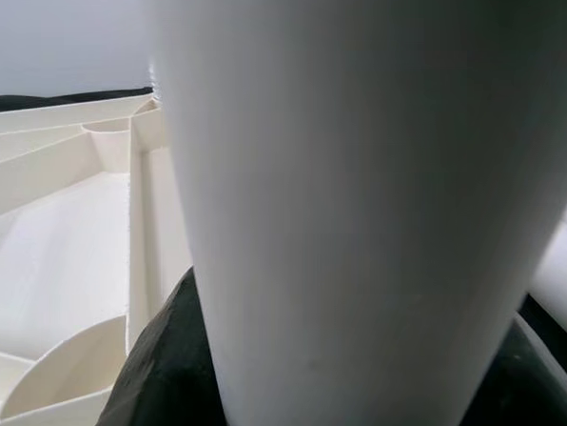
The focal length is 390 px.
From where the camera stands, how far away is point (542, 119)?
0.150 feet

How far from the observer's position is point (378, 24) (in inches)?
1.64

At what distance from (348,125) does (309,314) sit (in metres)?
0.028

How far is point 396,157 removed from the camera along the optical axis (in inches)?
1.83

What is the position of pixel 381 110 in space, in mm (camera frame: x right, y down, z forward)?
(11, -12, 45)

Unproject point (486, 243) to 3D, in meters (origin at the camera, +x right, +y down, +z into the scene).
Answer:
(0.027, 0.004, 0.052)

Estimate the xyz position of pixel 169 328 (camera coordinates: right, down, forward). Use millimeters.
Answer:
(-19, 19, 63)

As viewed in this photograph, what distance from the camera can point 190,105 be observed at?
5.3 centimetres

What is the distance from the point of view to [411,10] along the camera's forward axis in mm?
40

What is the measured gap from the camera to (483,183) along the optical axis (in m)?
0.048

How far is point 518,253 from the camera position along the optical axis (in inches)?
2.18

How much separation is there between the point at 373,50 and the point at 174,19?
0.025 m

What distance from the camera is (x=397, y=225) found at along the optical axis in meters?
0.050

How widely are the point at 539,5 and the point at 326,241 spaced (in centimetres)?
3.5

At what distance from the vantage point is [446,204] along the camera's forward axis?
48 millimetres

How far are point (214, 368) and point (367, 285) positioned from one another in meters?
0.028
